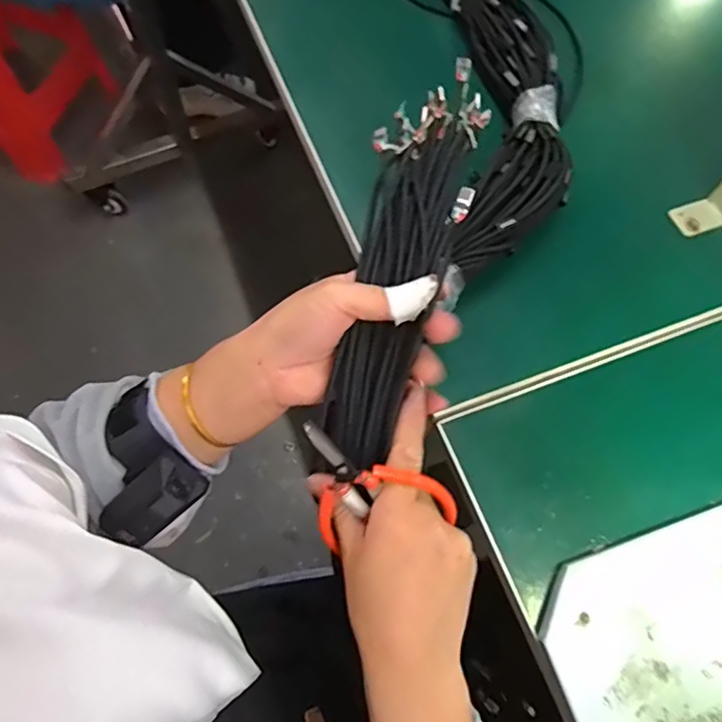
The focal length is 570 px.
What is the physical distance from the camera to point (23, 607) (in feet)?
0.681

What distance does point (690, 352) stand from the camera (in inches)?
17.96

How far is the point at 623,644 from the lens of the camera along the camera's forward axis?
1.175ft

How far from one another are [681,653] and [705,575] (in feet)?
0.175

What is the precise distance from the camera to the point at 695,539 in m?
0.385

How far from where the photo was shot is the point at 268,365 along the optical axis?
12.34 inches

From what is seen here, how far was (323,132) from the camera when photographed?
0.916 meters

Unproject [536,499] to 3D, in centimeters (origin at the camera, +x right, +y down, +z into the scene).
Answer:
(12.5, 9.8, 40.5)

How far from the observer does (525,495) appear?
40.7cm

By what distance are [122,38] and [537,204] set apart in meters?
1.599

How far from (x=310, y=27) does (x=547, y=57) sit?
41.0 cm

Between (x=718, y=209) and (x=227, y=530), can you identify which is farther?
(x=227, y=530)

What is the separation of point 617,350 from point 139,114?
127.7 cm

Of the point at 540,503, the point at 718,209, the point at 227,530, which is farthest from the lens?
the point at 227,530

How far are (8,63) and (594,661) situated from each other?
1.530m

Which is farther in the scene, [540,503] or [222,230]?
[222,230]

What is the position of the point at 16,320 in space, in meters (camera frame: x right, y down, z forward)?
(-0.891, -0.105, 1.473)

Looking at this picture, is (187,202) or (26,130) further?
(187,202)

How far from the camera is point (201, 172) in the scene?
1507mm

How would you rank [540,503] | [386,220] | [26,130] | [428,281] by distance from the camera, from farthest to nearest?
1. [26,130]
2. [540,503]
3. [386,220]
4. [428,281]

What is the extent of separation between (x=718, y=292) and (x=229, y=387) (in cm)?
41.4

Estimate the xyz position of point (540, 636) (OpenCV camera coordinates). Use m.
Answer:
(0.114, 0.176, 0.364)

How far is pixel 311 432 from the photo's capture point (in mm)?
281
